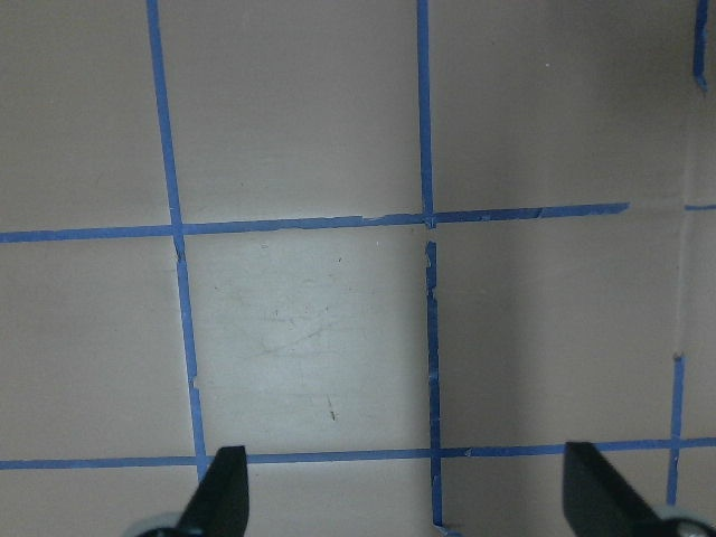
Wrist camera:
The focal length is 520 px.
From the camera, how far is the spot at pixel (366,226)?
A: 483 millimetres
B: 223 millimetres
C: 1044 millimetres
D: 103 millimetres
A
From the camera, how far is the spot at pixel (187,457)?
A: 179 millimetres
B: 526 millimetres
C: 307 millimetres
B
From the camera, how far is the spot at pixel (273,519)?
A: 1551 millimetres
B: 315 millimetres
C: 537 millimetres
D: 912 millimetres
C
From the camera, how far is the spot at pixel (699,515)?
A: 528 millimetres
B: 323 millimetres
A
